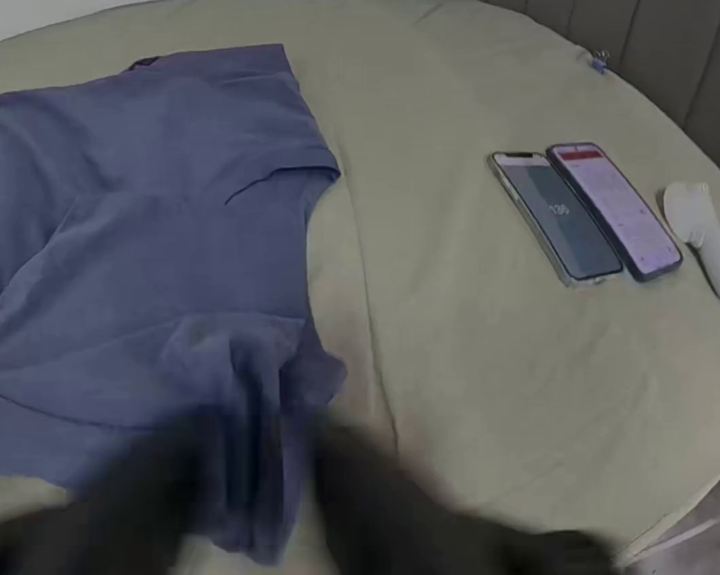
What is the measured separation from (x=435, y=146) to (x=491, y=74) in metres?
0.21

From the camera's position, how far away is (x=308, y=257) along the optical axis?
0.25m

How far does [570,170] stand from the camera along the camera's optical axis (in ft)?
1.10

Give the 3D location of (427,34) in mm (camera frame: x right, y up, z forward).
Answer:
(131, 396, 532)

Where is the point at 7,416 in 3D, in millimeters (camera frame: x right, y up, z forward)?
(-198, -86, 152)

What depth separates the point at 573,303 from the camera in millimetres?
250

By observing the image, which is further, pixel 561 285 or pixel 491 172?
pixel 491 172

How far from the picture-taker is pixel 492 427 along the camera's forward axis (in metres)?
0.19

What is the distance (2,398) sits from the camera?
0.15 m

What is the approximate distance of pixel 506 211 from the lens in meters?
0.29

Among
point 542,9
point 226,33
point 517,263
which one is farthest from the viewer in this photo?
point 542,9

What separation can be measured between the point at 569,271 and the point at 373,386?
17.3cm

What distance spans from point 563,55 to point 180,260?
64.3 centimetres

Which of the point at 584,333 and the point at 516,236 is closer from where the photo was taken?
the point at 584,333

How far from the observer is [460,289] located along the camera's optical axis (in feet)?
0.80

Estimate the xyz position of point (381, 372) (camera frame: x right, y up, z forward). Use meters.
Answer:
(0.012, -0.045, 0.205)

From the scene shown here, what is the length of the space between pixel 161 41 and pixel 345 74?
32.8cm

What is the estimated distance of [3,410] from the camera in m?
0.15

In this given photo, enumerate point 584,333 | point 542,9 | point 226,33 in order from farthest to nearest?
point 542,9
point 226,33
point 584,333

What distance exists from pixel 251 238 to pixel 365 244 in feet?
0.27

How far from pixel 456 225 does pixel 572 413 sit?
5.90 inches

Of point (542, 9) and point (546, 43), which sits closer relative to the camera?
point (546, 43)

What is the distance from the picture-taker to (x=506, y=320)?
236 mm
